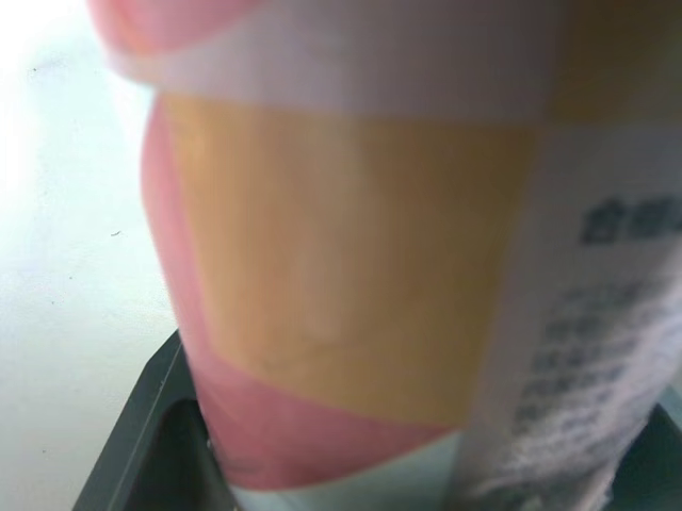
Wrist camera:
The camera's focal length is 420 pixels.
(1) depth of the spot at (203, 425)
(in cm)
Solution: Approximately 6.6 cm
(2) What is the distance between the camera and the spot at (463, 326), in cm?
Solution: Approximately 5.0 cm
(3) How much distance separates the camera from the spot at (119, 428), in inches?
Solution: Approximately 2.4 in
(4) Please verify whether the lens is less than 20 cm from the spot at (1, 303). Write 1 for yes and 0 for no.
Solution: 1
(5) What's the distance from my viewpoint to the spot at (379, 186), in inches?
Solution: Approximately 1.9 in
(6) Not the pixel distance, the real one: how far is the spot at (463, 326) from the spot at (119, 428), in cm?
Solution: Approximately 5.2 cm
